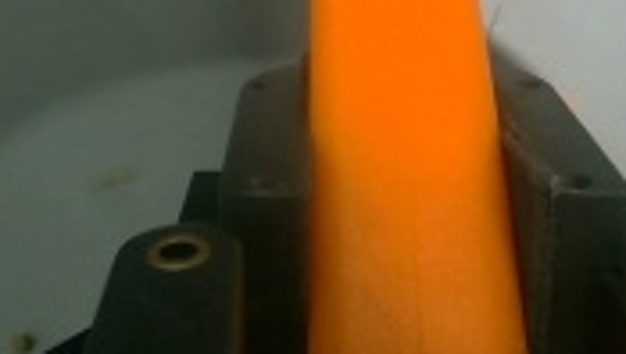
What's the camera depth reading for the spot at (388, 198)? 0.084 meters
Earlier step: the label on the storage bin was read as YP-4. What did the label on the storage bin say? YP-4
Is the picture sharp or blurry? The picture is rather blurry, with little fine detail.
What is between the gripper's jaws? A smooth, bright orange object is between the dark jaws.
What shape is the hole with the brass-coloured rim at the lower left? Round, looking oval at this angle
